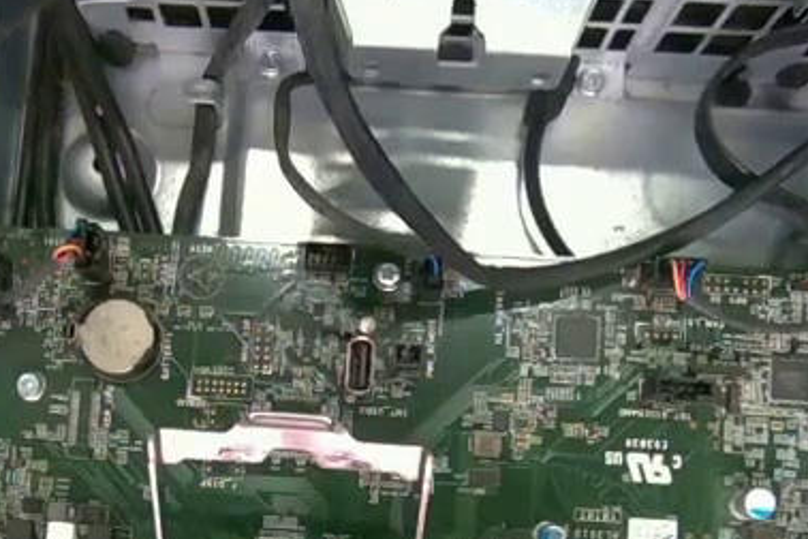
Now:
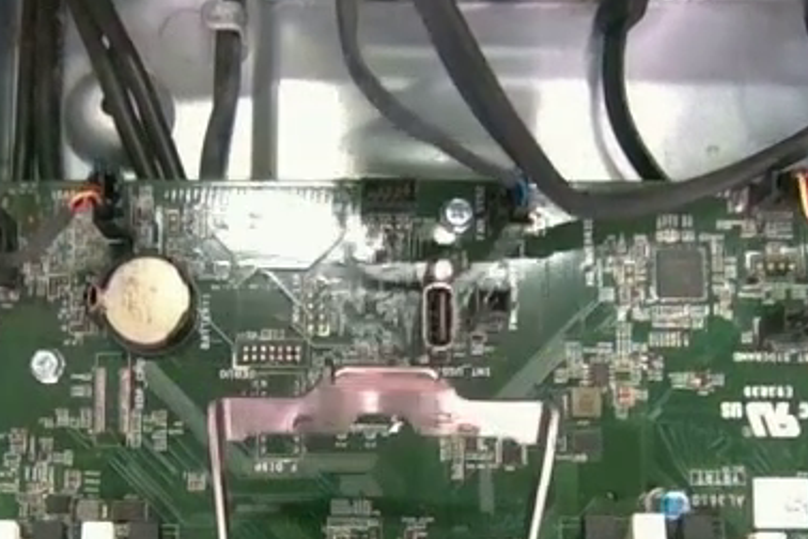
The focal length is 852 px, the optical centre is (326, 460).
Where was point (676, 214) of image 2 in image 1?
[577, 286]
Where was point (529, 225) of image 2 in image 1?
[447, 290]
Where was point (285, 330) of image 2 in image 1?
[234, 367]
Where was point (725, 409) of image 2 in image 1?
[608, 457]
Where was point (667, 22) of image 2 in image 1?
[588, 115]
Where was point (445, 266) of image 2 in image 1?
[369, 322]
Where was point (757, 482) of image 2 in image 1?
[632, 521]
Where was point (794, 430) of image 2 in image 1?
[666, 479]
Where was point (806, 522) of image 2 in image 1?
out of view
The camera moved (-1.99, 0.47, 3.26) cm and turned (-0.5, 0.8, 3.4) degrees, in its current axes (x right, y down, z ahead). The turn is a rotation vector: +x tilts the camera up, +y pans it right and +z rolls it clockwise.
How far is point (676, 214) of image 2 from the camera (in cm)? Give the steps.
Same point in image 1: (577, 286)
Lens distortion: small
With the camera's turn undone = (577, 286) rotated by (0.5, -0.8, -3.4) degrees = (554, 265)
Disparity in x = 554 - 676 = -122 px
Pixels from centre = 554 - 326 = 228 px
Depth = (focal length * move right - pixels from centre * move ahead) / disparity = (852 * (-1.99) - 228 * 3.26) / (-122) = (-1695.48 - 743.28) / (-122) = -2438.76 / (-122) = 20.0 cm
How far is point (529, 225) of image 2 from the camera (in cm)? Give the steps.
Same point in image 1: (447, 290)
Lens distortion: small
With the camera's turn undone = (447, 290) rotated by (0.5, -0.8, -3.4) degrees = (425, 276)
Disparity in x = 425 - 529 = -104 px
Pixels from centre = 425 - 326 = 99 px
Depth = (focal length * move right - pixels from centre * move ahead) / disparity = (852 * (-1.99) - 99 * 3.26) / (-104) = (-1695.48 - 322.74) / (-104) = -2018.22 / (-104) = 19.4 cm
